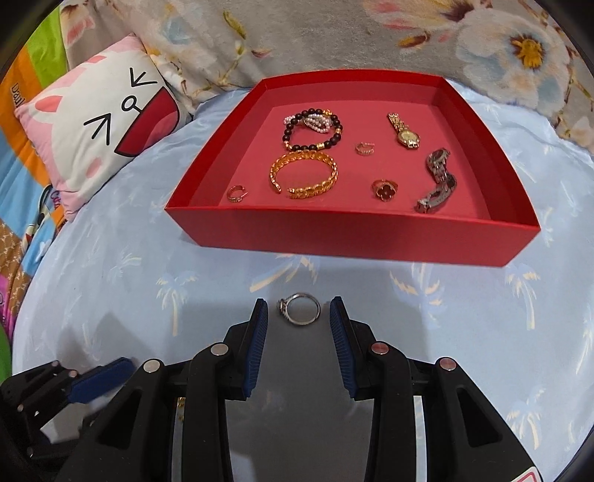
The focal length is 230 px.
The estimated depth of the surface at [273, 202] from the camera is 18 centimeters.
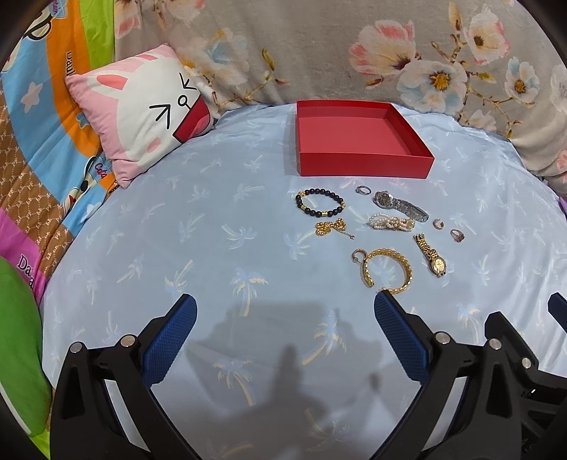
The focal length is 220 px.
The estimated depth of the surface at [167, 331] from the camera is 8 centimeters.
